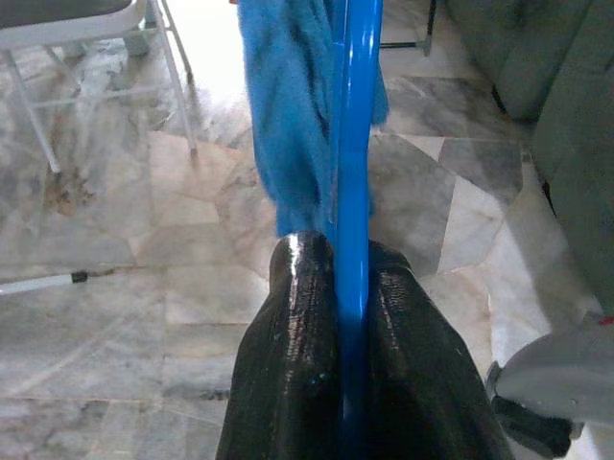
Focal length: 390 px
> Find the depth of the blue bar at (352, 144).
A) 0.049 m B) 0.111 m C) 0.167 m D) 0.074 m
D)
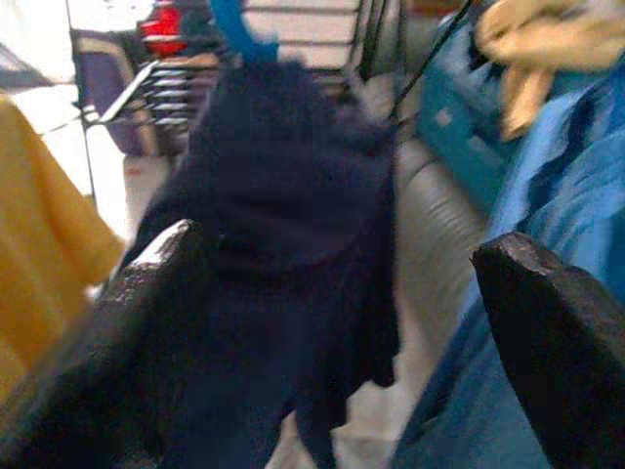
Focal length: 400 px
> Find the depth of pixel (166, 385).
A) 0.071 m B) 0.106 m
A)
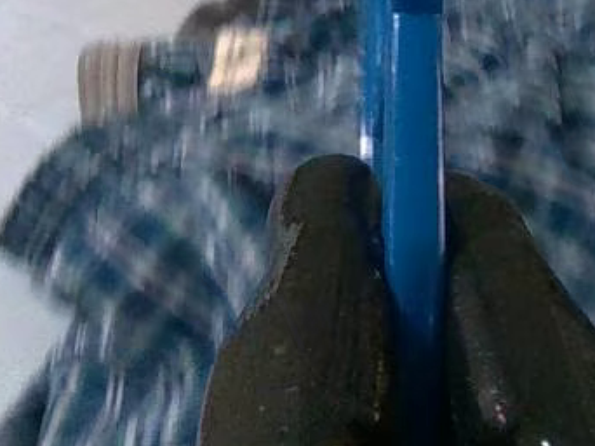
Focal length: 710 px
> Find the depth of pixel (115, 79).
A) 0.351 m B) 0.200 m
A)
